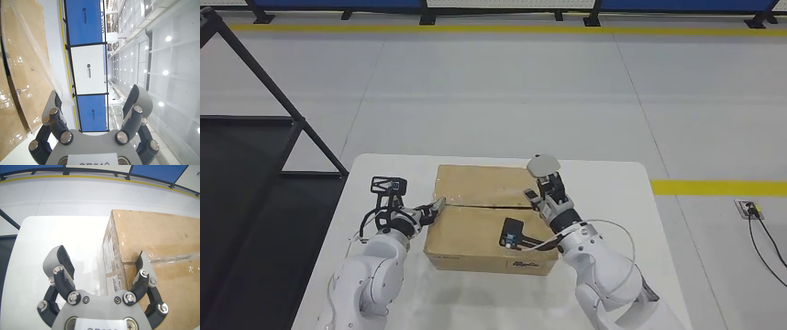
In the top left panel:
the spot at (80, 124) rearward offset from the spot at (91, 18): 0.90 m.
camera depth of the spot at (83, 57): 2.22 m.
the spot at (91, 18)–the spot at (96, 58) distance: 1.10 m.
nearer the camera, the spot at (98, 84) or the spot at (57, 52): The spot at (57, 52).
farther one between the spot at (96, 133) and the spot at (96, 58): The spot at (96, 133).
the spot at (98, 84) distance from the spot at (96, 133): 1.88 m.
